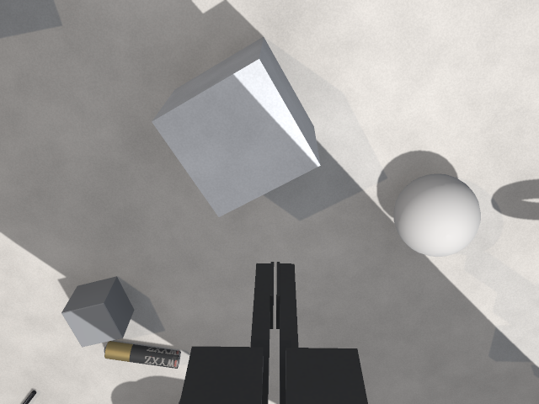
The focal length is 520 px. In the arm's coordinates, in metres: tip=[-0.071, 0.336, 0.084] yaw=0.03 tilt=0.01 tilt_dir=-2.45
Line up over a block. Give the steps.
Block: at (239, 129)
Spot straight below the gripper: (277, 160)
Offset right in the picture ~ -0.016 m
Offset up in the picture ~ 0.013 m
Picture right, in the arm's axes = (cos(yaw), sin(yaw)) = (cos(0.03), sin(0.03)) = (1.000, 0.030)
Picture up, in the arm's axes = (-sin(yaw), cos(yaw)) = (-0.030, 1.000)
Move = offset right * picture right + offset up * picture up = -0.016 * (1.000, 0.030) + 0.013 * (-0.030, 1.000) = (-0.016, 0.013) m
New position = tip + move = (-0.071, 0.336) + (-0.016, 0.013) = (-0.087, 0.349) m
Length of the move = sqrt((-0.016)**2 + 0.013**2) = 0.021 m
Lined up before moving (within 0.02 m)? 0.021 >= 0.02, so no
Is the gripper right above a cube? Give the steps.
Cube: at (98, 311)
Spot straight below the gripper: (277, 160)
Offset right in the picture ~ -0.095 m
Offset up in the picture ~ -0.096 m
Picture right, in the arm's axes = (cos(yaw), sin(yaw)) = (cos(0.03), sin(0.03)) = (1.000, 0.030)
Picture up, in the arm's axes = (-sin(yaw), cos(yaw)) = (-0.030, 1.000)
Move = offset right * picture right + offset up * picture up = -0.095 * (1.000, 0.030) + (-0.096) * (-0.030, 1.000) = (-0.092, -0.099) m
New position = tip + move = (-0.071, 0.336) + (-0.092, -0.099) = (-0.163, 0.237) m
Length of the move = sqrt((-0.092)**2 + (-0.099)**2) = 0.135 m
Lined up (within 0.02 m)? 0.135 >= 0.02, so no
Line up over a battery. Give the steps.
Battery: at (142, 354)
Spot straight below the gripper: (277, 160)
Offset right in the picture ~ -0.080 m
Offset up in the picture ~ -0.142 m
Picture right, in the arm's axes = (cos(yaw), sin(yaw)) = (cos(0.03), sin(0.03)) = (1.000, 0.030)
Picture up, in the arm's axes = (-sin(yaw), cos(yaw)) = (-0.030, 1.000)
Move = offset right * picture right + offset up * picture up = -0.080 * (1.000, 0.030) + (-0.142) * (-0.030, 1.000) = (-0.076, -0.144) m
New position = tip + move = (-0.071, 0.336) + (-0.076, -0.144) = (-0.147, 0.192) m
Length of the move = sqrt((-0.076)**2 + (-0.144)**2) = 0.163 m
Lined up before moving (within 0.02 m)? 0.163 >= 0.02, so no
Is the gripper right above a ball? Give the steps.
Ball: at (437, 215)
Spot straight below the gripper: (277, 160)
Offset right in the picture ~ 0.070 m
Offset up in the picture ~ -0.030 m
Picture right, in the arm's axes = (cos(yaw), sin(yaw)) = (cos(0.03), sin(0.03)) = (1.000, 0.030)
Picture up, in the arm's axes = (-sin(yaw), cos(yaw)) = (-0.030, 1.000)
Move = offset right * picture right + offset up * picture up = 0.070 * (1.000, 0.030) + (-0.030) * (-0.030, 1.000) = (0.071, -0.028) m
New position = tip + move = (-0.071, 0.336) + (0.071, -0.028) = (0.000, 0.308) m
Length of the move = sqrt(0.071**2 + (-0.028)**2) = 0.076 m
Lined up (within 0.02 m)? 0.076 >= 0.02, so no
